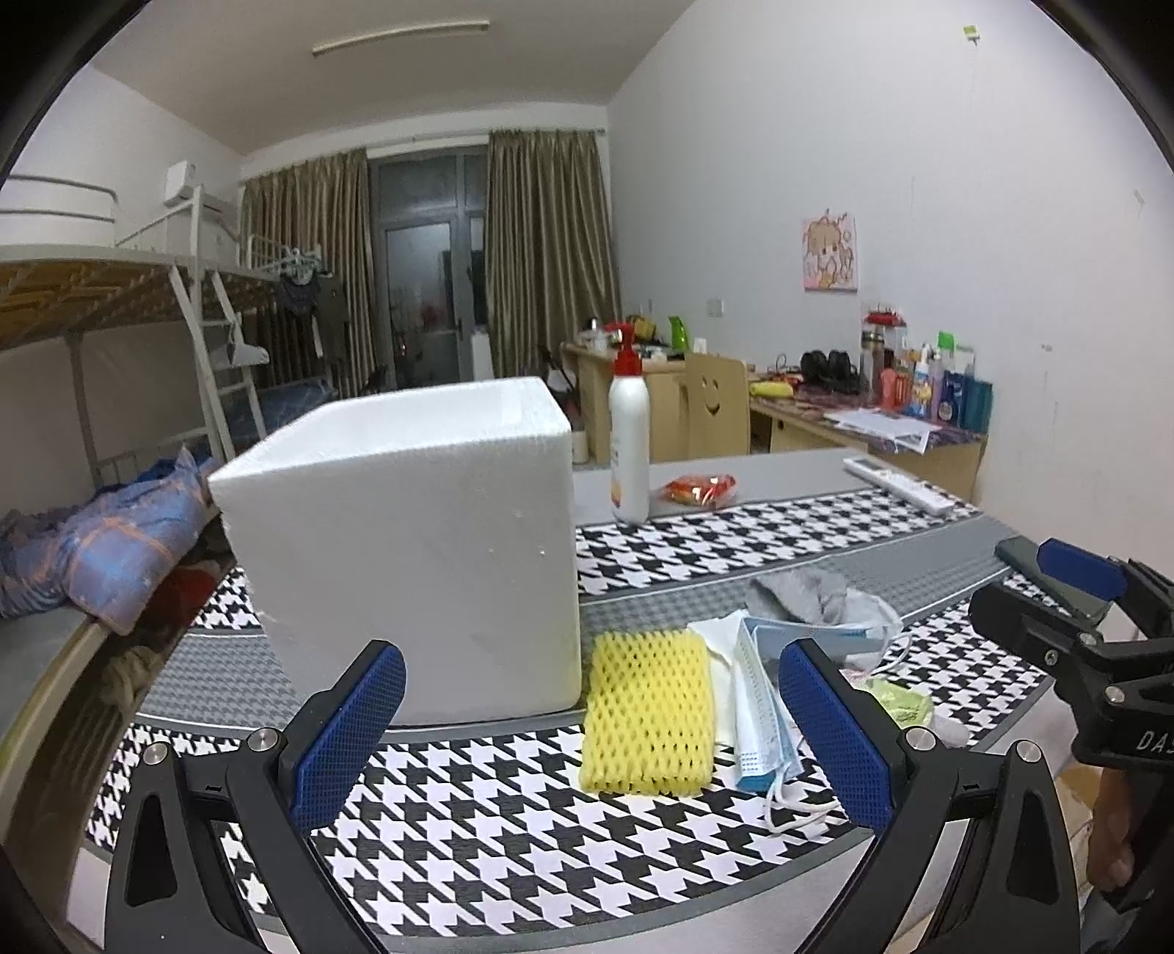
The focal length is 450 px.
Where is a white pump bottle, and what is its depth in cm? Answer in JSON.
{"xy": [629, 448], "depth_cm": 43.1}
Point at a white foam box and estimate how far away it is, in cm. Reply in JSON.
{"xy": [412, 544], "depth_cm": 18.1}
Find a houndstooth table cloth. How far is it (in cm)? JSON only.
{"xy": [514, 800], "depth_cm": 18.7}
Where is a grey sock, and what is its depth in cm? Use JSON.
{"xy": [808, 591], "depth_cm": 29.2}
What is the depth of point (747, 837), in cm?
15.9
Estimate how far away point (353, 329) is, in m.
3.17
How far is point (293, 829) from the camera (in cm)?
4.3
